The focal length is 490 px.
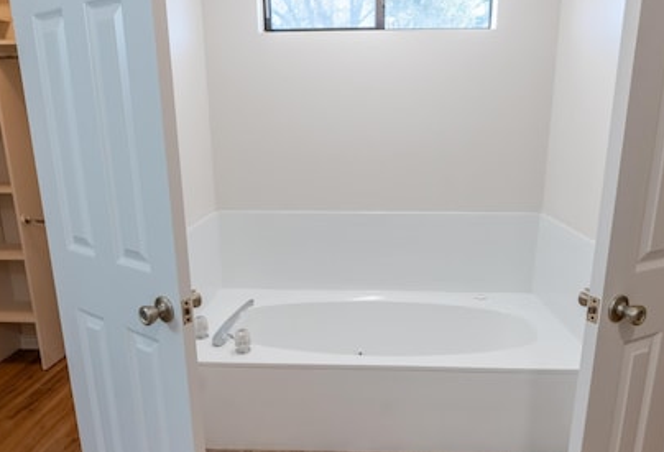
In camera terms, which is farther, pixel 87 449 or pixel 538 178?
pixel 538 178

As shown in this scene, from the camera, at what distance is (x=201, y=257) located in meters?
2.69

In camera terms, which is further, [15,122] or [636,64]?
[15,122]

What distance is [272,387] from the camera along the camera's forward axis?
6.64 ft

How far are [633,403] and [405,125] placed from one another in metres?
1.98

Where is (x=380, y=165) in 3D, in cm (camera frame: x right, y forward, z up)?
(29, 290, 35)

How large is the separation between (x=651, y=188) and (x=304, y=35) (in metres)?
2.16

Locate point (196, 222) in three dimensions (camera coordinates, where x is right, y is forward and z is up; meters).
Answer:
(-0.70, 2.69, 0.01)

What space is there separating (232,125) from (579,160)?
6.20ft

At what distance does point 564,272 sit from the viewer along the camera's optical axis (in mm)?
2395

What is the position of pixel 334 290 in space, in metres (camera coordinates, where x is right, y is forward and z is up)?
(0.03, 3.04, -0.40)

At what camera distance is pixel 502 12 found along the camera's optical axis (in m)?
2.64

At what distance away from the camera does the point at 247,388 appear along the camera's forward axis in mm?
2040

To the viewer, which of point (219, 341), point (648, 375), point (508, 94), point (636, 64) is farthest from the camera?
point (508, 94)

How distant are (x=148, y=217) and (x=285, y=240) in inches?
74.0

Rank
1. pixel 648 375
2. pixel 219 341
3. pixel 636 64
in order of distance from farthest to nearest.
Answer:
1. pixel 219 341
2. pixel 648 375
3. pixel 636 64

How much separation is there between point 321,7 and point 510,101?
1.17 m

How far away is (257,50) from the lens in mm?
2863

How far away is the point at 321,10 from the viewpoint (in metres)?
2.88

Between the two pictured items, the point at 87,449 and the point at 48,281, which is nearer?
the point at 87,449

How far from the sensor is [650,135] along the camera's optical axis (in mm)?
1024

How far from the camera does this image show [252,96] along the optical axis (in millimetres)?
2917

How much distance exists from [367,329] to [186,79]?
1.63 metres
